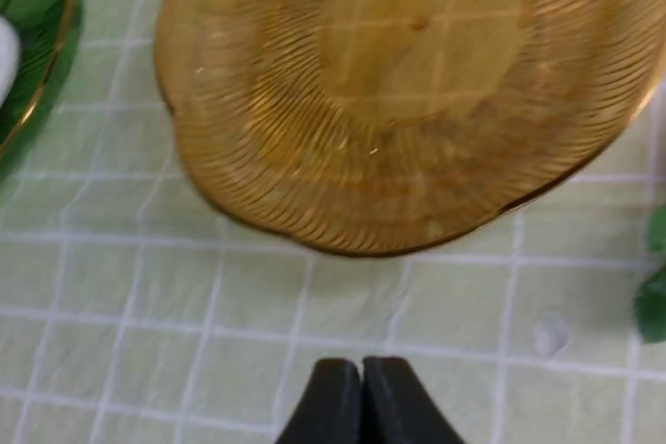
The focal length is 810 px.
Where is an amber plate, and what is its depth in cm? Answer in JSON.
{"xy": [421, 19], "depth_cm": 40.3}
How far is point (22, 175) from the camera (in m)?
0.479
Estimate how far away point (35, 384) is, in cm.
42.3
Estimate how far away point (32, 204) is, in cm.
46.8
